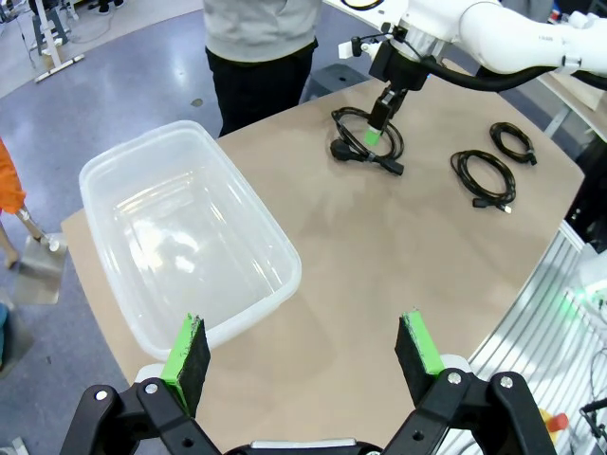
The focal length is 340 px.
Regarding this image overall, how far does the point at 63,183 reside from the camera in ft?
5.326

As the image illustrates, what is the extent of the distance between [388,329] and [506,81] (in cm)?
38.9

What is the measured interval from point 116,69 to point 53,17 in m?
1.375

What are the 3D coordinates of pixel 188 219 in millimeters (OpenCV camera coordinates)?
(-185, -25, 543)

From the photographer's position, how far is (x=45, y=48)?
7.484ft

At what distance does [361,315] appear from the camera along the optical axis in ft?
1.620

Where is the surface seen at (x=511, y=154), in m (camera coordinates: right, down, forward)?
(0.522, -0.201, 0.732)

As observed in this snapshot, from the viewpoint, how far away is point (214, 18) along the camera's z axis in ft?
2.328

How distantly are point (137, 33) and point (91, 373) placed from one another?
9.427ft

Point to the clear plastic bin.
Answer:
(123, 171)

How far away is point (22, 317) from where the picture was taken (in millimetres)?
1211

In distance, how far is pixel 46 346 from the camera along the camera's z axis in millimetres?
1171

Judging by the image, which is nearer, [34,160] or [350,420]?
[350,420]

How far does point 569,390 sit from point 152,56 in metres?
3.113

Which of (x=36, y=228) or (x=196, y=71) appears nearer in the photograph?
(x=36, y=228)

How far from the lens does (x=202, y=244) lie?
1.717ft

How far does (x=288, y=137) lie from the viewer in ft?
2.199

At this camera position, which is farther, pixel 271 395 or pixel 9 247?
pixel 9 247
